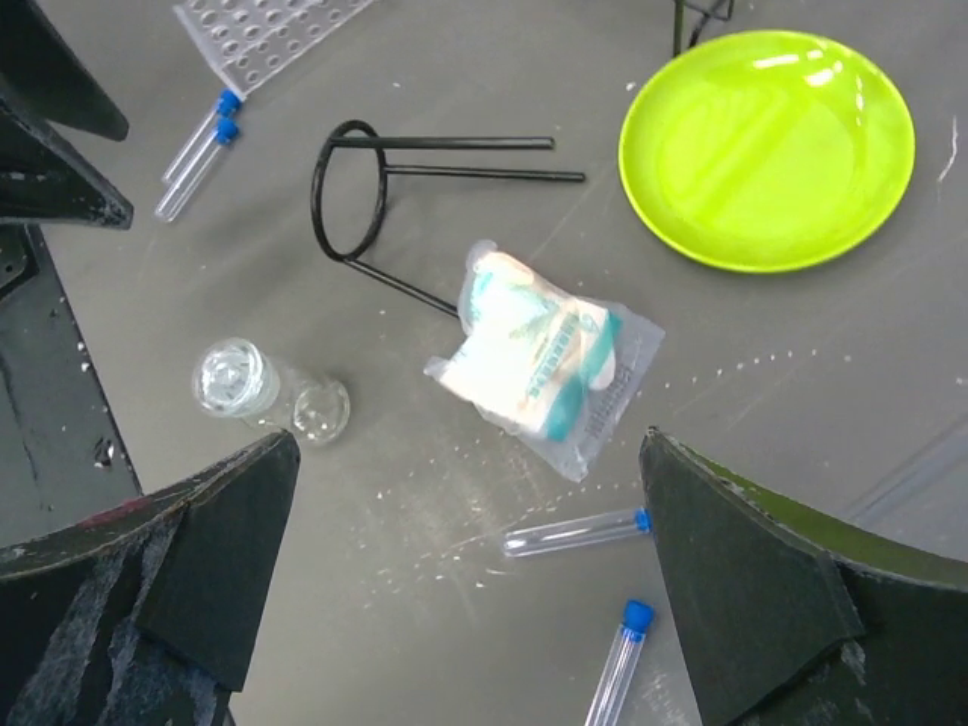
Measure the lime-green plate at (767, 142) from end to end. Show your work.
True size ≈ 15.2 cm
Opposite edges: (619, 151), (914, 151)
Apparent size = 914 - 619 = 295 px
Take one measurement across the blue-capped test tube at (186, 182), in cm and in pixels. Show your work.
True size ≈ 8.9 cm
Opposite edges: (159, 219), (232, 121)
Apparent size = √((232 - 159)² + (219 - 121)²) = 122 px
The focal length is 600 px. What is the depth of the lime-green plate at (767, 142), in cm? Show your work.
Depth = focal length · true size / apparent size = 600 · 15.2 / 295 = 30.9 cm
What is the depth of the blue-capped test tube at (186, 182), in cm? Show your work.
Depth = focal length · true size / apparent size = 600 · 8.9 / 122 = 43.8 cm
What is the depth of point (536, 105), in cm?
38.4
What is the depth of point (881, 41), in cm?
34.5
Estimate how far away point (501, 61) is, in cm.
39.9
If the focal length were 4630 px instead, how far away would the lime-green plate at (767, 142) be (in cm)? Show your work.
Depth = focal length · true size / apparent size = 4630 · 15.2 / 295 = 238.6 cm
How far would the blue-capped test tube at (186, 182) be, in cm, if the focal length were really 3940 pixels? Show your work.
Depth = focal length · true size / apparent size = 3940 · 8.9 / 122 = 287.4 cm
